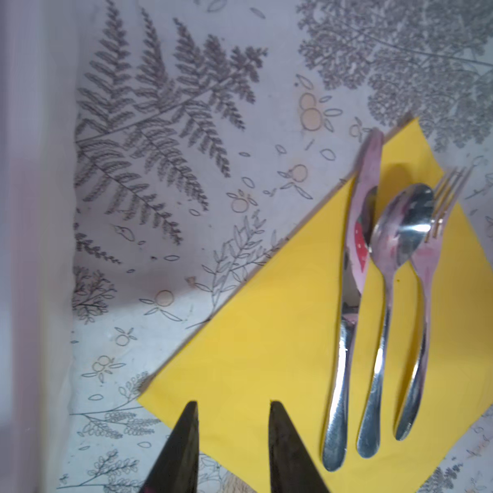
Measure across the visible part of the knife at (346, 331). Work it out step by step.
Actual size ≈ 19.1 cm
Edges: (330, 470), (370, 133)
Size in the image = sqrt((370 - 330)^2 + (470 - 133)^2) = 339 px
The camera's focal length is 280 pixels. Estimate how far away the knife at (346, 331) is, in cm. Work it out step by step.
Depth = focal length * actual size / size in the image = 280 * 19.1 / 339 = 15.8 cm
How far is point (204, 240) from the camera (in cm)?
13.4
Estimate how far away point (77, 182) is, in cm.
11.6
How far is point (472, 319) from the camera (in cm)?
18.3
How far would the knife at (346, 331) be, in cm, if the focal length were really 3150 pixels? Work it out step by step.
Depth = focal length * actual size / size in the image = 3150 * 19.1 / 339 = 177.5 cm
